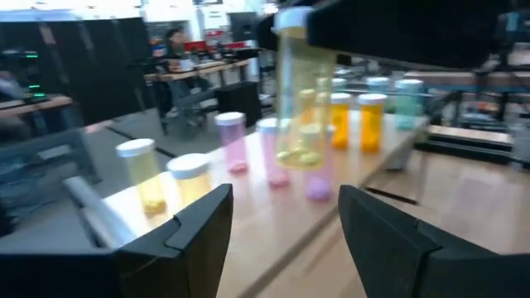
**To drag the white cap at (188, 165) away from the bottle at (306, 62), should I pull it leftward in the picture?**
yes

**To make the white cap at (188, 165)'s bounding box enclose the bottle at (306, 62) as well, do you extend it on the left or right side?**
right

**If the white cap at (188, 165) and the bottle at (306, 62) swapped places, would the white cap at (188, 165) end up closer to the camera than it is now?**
yes

